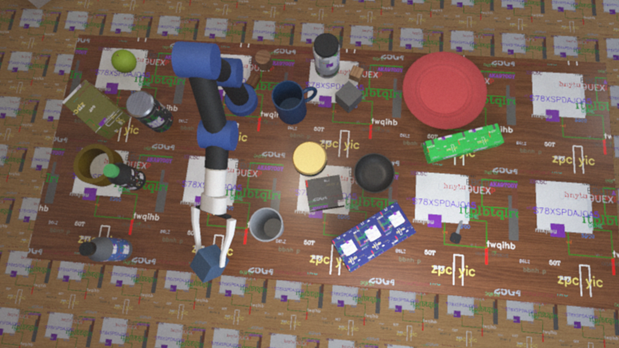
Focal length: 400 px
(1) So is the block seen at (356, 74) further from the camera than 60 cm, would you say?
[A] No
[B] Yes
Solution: B
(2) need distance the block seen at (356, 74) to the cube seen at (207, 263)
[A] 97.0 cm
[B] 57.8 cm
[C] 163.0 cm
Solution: B
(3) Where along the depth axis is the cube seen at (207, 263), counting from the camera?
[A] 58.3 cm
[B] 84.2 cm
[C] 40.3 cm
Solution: B
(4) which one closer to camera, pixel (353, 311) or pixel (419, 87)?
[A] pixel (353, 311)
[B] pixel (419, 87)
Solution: B
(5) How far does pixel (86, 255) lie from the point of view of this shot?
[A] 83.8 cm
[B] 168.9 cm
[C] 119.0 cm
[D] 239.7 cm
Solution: A
